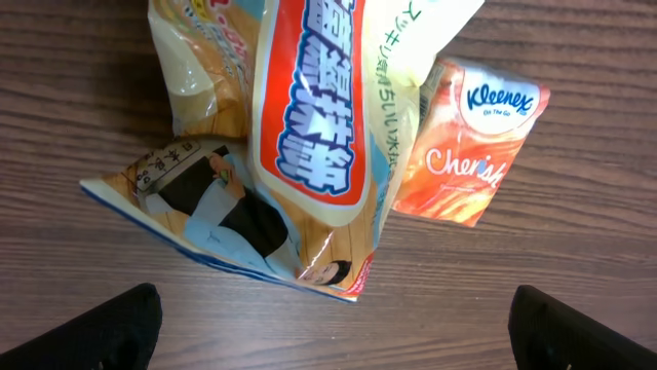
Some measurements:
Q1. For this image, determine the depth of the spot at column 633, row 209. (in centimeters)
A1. 22.6cm

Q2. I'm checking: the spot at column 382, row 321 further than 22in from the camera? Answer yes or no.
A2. No

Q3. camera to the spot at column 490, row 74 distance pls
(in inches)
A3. 5.5in

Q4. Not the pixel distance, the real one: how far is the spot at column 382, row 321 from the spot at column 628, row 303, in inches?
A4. 8.7in

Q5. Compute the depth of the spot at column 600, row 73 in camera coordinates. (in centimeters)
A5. 17.1cm

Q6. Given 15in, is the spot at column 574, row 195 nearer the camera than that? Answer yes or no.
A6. Yes

